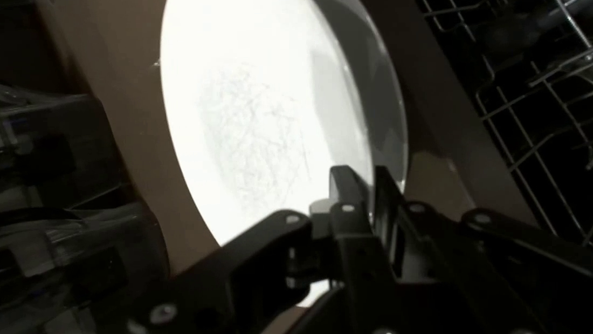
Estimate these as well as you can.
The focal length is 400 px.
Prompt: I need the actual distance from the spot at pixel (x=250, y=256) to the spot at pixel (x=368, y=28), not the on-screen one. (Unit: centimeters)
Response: 10.9

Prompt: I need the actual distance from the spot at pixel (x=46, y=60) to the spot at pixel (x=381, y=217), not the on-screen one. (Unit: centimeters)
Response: 75.4

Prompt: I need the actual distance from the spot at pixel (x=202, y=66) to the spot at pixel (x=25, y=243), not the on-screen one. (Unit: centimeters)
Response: 38.6

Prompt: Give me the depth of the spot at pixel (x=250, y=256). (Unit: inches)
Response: 4.1

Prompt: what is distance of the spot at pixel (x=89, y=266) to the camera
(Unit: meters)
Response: 0.510

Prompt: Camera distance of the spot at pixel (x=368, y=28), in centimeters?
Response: 16.4

